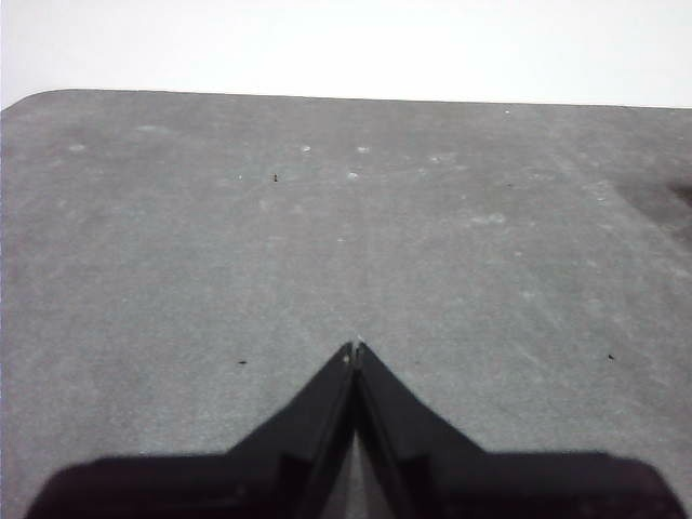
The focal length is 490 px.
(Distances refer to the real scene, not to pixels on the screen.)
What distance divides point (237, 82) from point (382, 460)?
0.69m

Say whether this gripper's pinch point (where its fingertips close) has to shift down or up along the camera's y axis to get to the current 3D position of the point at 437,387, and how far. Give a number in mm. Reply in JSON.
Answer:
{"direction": "down", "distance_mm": 43}

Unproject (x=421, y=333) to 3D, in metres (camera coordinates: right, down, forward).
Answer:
(0.042, 0.046, 0.305)

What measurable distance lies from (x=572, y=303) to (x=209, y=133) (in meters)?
0.43

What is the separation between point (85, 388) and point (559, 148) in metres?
0.54

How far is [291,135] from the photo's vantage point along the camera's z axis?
1.900ft

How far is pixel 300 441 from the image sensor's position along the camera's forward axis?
82mm

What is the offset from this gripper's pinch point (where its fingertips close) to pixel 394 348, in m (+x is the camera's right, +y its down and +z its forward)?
(0.024, 0.026, 0.161)

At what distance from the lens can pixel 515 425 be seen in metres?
0.25

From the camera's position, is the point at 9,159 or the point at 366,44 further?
the point at 366,44

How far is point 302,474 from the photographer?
67 millimetres

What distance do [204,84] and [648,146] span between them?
58.6 cm

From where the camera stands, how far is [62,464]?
0.22m

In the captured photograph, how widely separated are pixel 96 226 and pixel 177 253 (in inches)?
3.12

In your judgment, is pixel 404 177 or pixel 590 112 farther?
pixel 590 112

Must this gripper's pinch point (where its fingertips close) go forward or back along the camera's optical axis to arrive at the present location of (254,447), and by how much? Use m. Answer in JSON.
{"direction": "back", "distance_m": 0.052}

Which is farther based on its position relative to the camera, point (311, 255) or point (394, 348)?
point (311, 255)

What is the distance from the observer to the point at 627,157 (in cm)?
57.3

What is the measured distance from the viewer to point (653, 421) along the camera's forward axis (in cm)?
25.9

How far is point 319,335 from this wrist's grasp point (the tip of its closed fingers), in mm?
169

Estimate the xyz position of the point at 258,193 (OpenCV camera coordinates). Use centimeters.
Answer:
(-8.8, -6.2, 45.2)

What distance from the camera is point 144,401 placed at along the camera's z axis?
25.3 cm

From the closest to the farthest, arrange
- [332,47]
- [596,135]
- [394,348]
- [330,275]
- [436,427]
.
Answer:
1. [436,427]
2. [394,348]
3. [330,275]
4. [596,135]
5. [332,47]

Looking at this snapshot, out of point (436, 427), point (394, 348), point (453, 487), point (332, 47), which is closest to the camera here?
point (453, 487)

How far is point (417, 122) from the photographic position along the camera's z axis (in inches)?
25.19

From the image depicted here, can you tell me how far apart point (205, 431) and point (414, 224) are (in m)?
0.25

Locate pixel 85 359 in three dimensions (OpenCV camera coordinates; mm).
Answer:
(-149, 55, 274)
